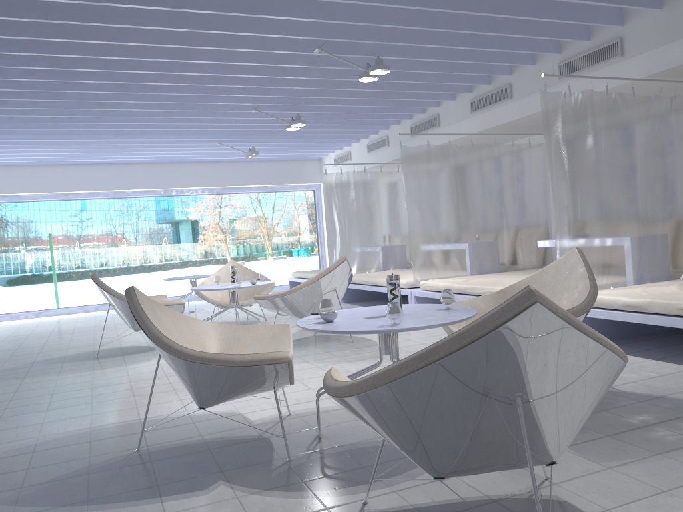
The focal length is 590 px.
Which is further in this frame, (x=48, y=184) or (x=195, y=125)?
(x=48, y=184)

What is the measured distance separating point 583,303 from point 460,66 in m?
3.66

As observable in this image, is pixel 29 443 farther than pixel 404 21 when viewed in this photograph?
No

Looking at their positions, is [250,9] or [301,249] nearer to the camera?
[250,9]

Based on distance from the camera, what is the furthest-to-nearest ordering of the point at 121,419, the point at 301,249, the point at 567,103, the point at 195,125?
the point at 301,249 > the point at 195,125 > the point at 567,103 > the point at 121,419

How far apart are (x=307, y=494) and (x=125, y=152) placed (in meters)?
7.90

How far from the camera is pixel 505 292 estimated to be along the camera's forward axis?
358cm

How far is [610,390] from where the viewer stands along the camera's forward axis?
3118 mm

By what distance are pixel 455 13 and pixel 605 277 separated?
2.33m

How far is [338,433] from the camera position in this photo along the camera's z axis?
9.05ft

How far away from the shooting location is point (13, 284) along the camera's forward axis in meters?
10.9

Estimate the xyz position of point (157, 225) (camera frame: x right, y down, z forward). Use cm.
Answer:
(-368, -61, 1186)

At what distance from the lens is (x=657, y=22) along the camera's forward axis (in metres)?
4.51

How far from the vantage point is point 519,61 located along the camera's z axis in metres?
5.70

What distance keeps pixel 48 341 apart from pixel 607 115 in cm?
612

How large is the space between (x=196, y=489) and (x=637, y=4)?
175 inches

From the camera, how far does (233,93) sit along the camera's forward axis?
19.8 ft

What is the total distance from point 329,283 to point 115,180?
623cm

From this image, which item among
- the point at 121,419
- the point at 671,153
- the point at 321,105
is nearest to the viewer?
the point at 121,419

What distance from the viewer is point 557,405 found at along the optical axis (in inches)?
61.0

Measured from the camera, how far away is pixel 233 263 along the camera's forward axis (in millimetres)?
7115

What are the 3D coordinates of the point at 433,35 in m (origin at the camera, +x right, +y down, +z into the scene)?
(0.77, -1.84, 4.93)

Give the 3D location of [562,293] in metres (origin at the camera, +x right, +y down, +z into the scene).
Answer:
(1.22, 0.21, 3.26)
